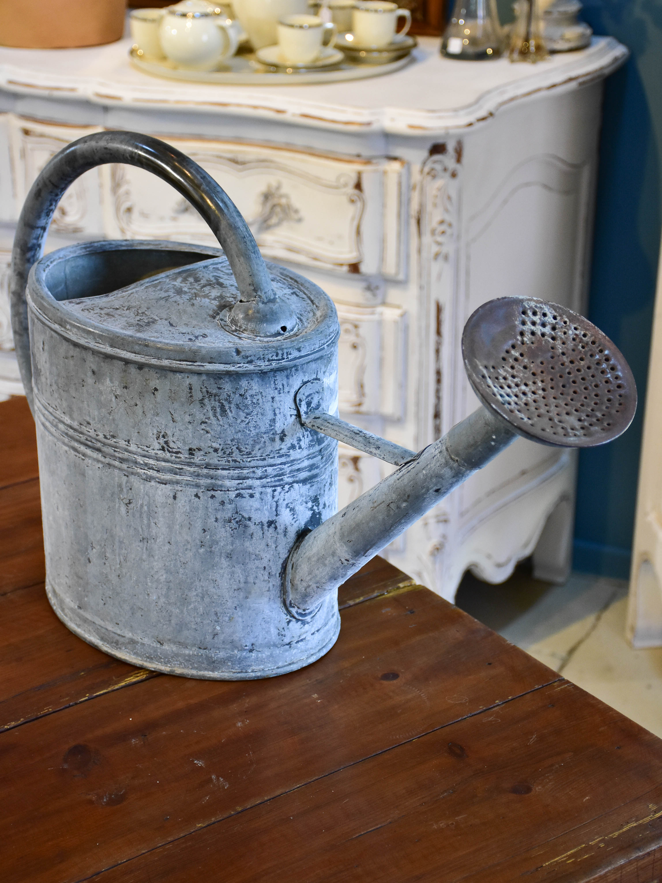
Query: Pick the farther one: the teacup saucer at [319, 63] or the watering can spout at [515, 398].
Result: The teacup saucer
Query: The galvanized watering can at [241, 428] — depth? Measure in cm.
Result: 122.3 cm
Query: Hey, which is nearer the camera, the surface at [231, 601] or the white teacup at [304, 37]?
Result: The surface at [231, 601]
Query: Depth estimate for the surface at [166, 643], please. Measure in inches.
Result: 51.6 in
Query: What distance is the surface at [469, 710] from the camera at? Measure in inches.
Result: 50.6 in
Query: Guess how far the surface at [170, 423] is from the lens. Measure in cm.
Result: 122.4 cm
